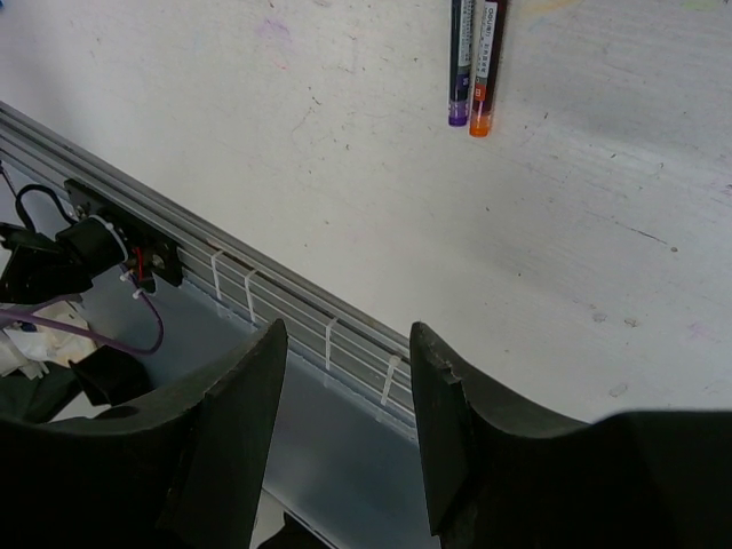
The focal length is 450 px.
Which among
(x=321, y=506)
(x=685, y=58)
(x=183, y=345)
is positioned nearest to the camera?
(x=685, y=58)

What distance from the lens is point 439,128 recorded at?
238 millimetres

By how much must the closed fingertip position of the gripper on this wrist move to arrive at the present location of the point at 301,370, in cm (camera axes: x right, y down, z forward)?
(-6.4, 7.9, 33.4)

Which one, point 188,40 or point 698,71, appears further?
point 188,40

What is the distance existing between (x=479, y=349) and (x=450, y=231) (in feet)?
0.30

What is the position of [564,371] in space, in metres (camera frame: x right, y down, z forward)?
(0.124, 0.056, 0.280)

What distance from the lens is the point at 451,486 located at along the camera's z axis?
81mm

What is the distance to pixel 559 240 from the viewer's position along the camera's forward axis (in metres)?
0.23

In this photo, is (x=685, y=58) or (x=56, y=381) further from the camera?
(x=56, y=381)

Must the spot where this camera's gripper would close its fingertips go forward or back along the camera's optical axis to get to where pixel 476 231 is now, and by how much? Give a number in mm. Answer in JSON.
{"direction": "forward", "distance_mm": 111}

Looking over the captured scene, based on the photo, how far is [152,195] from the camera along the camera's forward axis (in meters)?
0.47

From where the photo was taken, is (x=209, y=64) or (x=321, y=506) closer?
(x=209, y=64)

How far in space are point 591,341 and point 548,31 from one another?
165 mm

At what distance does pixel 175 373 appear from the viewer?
29.54 inches

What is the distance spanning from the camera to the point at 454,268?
28.5cm

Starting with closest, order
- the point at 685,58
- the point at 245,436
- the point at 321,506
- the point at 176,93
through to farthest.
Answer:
the point at 245,436 < the point at 685,58 < the point at 176,93 < the point at 321,506

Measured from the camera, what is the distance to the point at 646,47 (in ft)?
0.56

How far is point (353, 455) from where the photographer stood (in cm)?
52.8

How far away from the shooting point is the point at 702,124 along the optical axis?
0.17 metres

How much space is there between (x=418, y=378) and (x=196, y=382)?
6.0 cm

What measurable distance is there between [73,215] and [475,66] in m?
0.62

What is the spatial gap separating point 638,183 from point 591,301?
0.07 m

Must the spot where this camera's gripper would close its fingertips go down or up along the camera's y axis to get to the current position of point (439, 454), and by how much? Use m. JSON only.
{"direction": "down", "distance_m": 0.020}

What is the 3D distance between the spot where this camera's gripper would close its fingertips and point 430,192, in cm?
14.1

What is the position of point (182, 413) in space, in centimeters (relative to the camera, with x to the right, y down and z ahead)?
(-3.1, 2.2, 7.4)

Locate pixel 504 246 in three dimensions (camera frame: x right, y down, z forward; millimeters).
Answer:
(79, -20, 255)

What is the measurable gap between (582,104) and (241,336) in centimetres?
42.8
